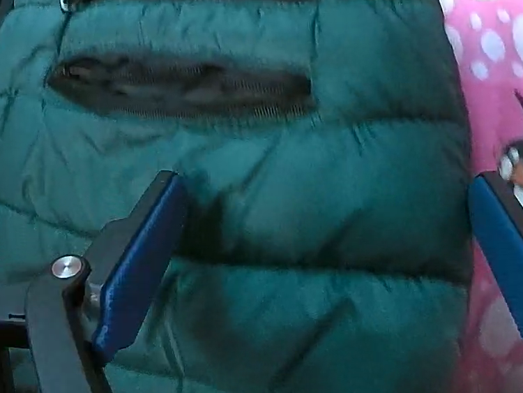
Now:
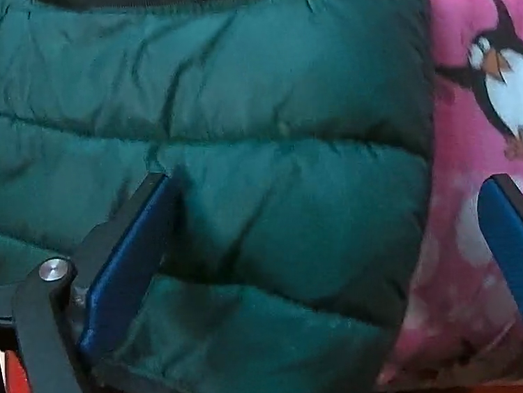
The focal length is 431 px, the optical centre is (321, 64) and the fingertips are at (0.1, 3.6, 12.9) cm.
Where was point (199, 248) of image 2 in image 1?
[250, 365]
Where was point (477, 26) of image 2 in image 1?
[508, 137]
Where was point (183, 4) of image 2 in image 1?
[217, 118]
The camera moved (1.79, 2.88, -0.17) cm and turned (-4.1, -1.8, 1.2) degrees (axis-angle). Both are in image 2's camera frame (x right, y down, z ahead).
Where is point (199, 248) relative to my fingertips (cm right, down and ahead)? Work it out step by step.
In image 1: (250, 365)
Lens distortion: too large to triangulate
Depth ≈ 10.7 cm
Right of the camera ≈ -3.4 cm
Down from the camera ≈ 5.0 cm
From the fingertips = (right, down, depth) − fingertips = (-3.4, 5.0, 10.7) − (0.1, 3.6, 12.9) = (-3.5, 1.4, -2.2) cm
Is that point where the fingertips would close? maybe
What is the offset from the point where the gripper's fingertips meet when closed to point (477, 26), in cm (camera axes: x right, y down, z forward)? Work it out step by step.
In image 1: (508, 137)
Lens distortion: too large to triangulate
Depth ≈ 14.9 cm
Right of the camera ≈ 5.7 cm
Down from the camera ≈ -1.4 cm
From the fingertips = (right, down, depth) − fingertips = (5.7, -1.4, 14.9) − (0.1, 3.6, 12.9) = (5.6, -5.0, 2.0) cm
Is that point where the fingertips would close? no
